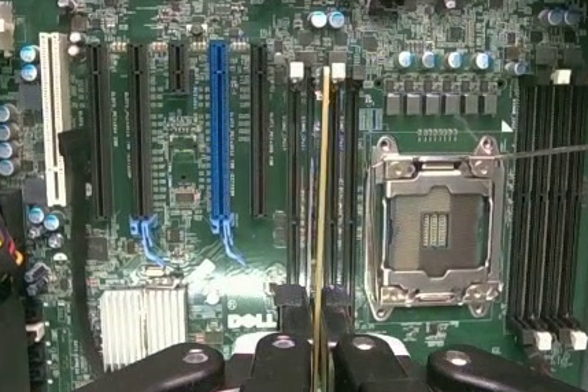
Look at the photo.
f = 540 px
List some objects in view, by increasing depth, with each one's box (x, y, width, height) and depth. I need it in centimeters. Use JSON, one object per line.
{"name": "black cable bundle", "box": [58, 129, 46, 248], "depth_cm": 26.2}
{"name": "white expansion slot", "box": [38, 33, 33, 173], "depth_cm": 26.4}
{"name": "black memory slot", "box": [127, 42, 25, 177], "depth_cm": 27.1}
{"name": "black memory slot", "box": [88, 45, 24, 174], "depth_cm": 27.2}
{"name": "black expansion slot", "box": [167, 41, 24, 54], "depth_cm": 27.3}
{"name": "black memory slot", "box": [249, 44, 20, 174], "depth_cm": 27.4}
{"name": "blue expansion slot", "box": [208, 41, 36, 224], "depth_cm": 27.9}
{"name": "black memory slot", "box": [286, 84, 16, 200], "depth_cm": 28.5}
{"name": "black memory slot", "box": [341, 79, 18, 246], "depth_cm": 28.7}
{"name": "silver heatsink", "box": [99, 288, 89, 82], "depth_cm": 28.7}
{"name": "black memory slot", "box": [300, 70, 21, 214], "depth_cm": 28.9}
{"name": "black memory slot", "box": [526, 86, 29, 244], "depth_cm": 29.1}
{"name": "black memory slot", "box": [543, 86, 31, 247], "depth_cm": 29.3}
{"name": "black memory slot", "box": [323, 86, 18, 199], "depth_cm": 29.5}
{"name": "black memory slot", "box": [507, 85, 26, 247], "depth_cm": 30.3}

